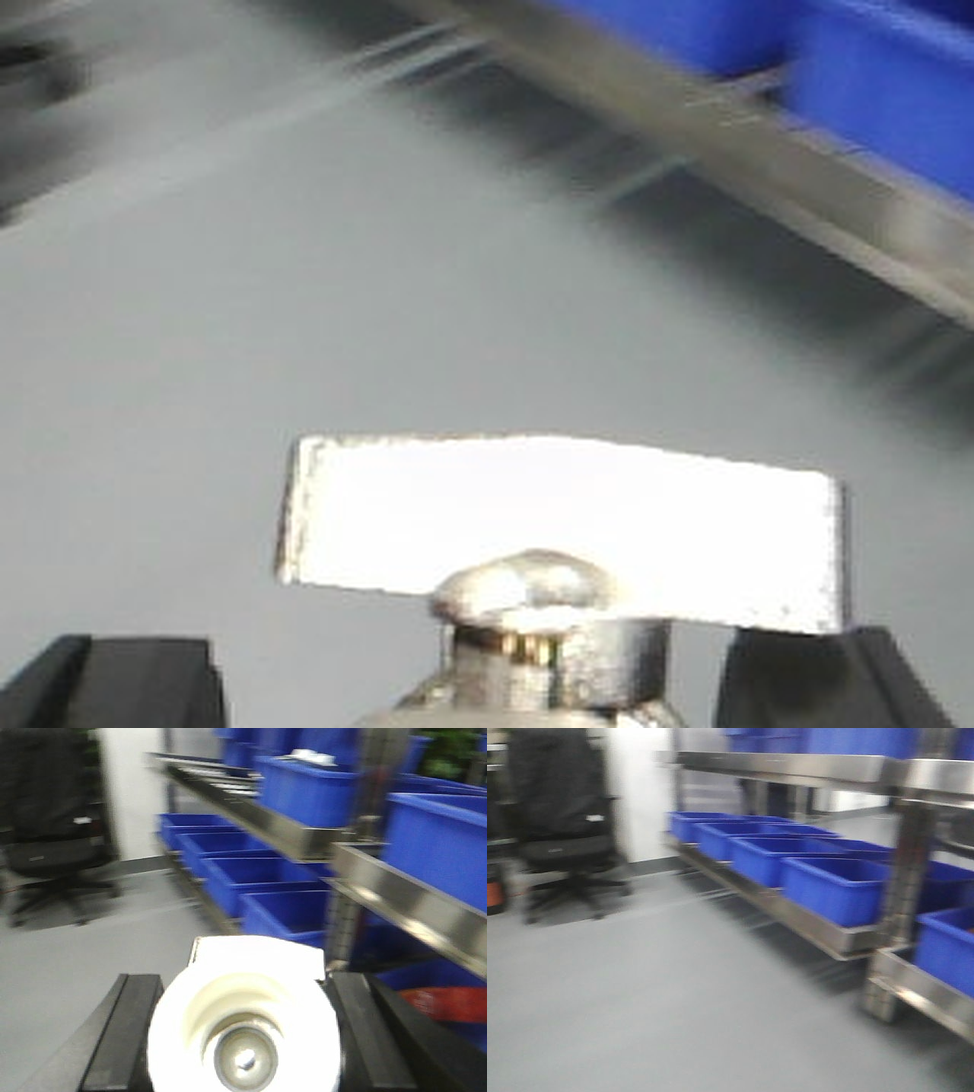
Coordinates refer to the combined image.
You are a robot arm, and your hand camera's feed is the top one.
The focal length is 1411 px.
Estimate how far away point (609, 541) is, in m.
0.112
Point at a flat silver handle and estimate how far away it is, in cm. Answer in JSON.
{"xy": [552, 526], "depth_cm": 11.4}
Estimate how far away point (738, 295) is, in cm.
182.5
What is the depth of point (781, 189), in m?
1.531
